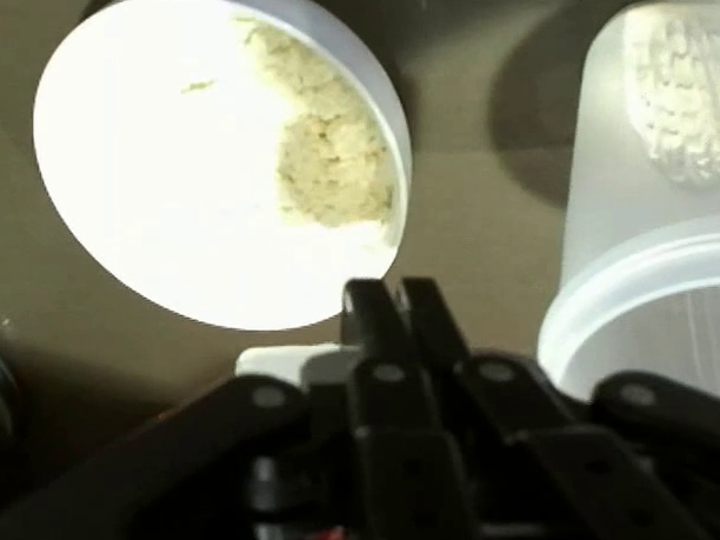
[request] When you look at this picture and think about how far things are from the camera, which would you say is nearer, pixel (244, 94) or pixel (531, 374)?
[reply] Pixel (531, 374)
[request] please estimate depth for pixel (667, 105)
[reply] 27.1 cm
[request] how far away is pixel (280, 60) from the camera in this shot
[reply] 32.9 cm
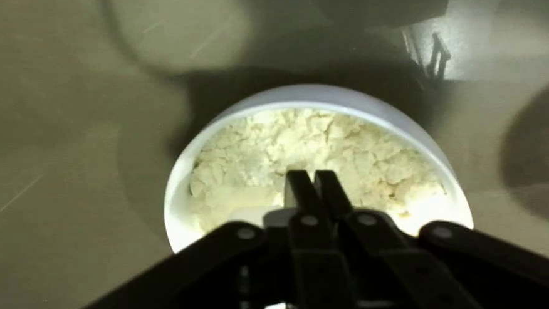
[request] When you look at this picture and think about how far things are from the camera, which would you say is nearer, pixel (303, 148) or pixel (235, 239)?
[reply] Pixel (235, 239)
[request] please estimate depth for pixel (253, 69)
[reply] 28.1 cm
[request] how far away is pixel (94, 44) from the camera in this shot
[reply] 29.1 cm
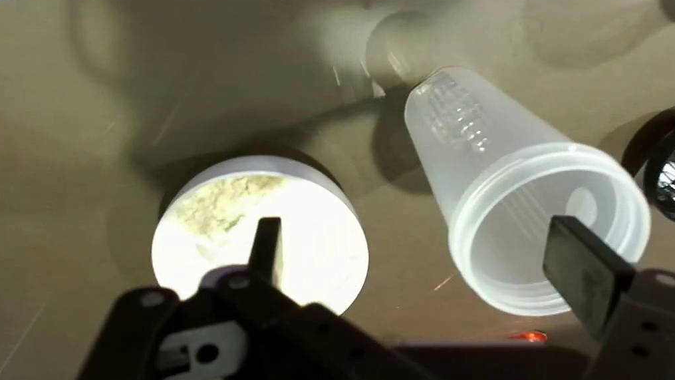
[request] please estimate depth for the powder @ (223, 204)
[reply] 35.6 cm
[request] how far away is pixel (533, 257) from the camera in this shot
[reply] 28.5 cm
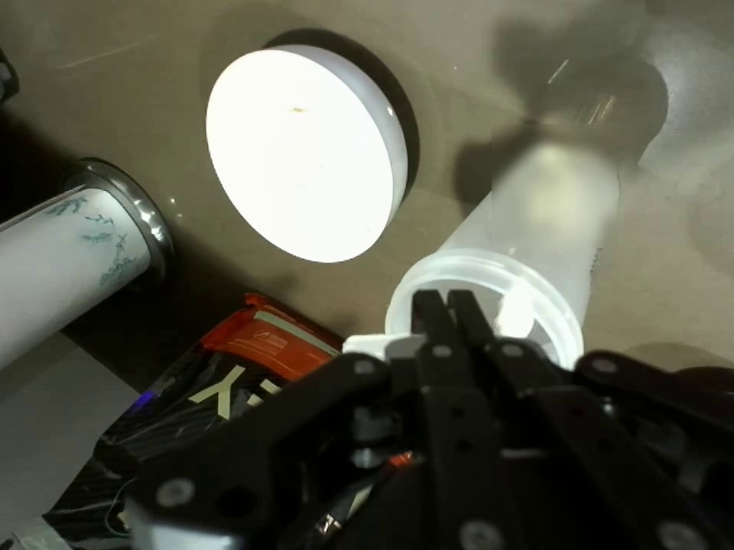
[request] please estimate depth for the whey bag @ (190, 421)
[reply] 49.6 cm
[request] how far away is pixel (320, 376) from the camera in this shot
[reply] 11.7 cm
